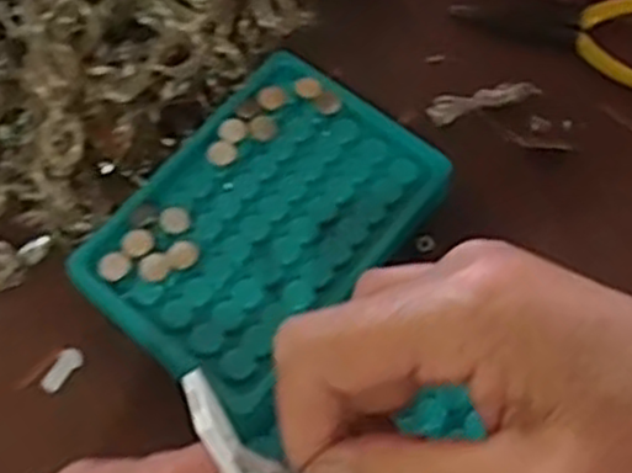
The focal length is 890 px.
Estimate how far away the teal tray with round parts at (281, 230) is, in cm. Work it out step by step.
Edge pixels: (392, 119), (162, 367)
Actual size ≈ 14.0 cm
Size in the image = √((392 − 162)² + (367 − 119)²) = 338 px
Distance from the camera = focal length × actual size ÷ size in the image = 890 × 14.0 ÷ 338 = 36.9 cm
